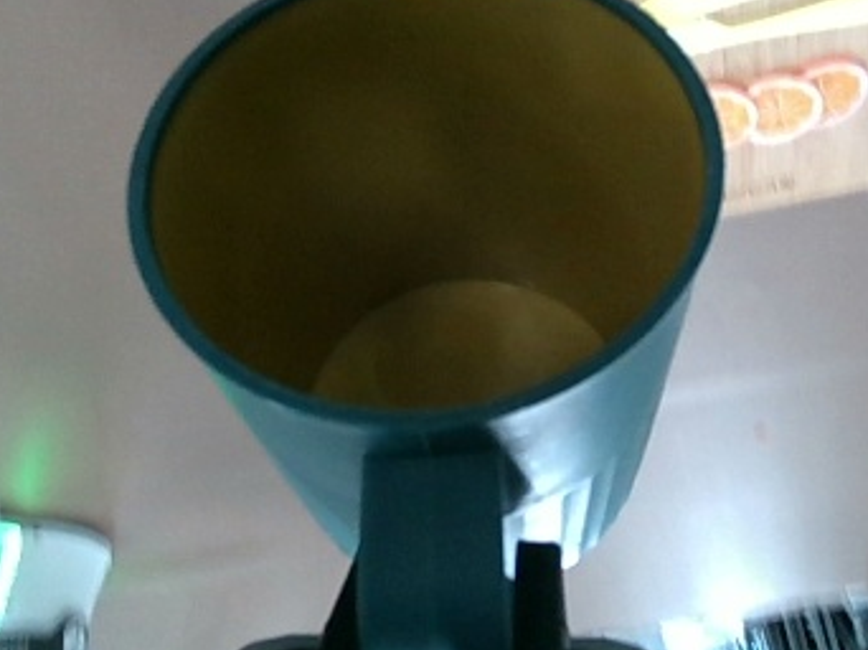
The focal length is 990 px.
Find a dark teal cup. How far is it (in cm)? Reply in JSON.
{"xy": [427, 181], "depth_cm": 19.1}
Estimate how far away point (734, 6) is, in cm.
56.3
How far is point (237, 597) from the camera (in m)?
1.300
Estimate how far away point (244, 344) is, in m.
0.170
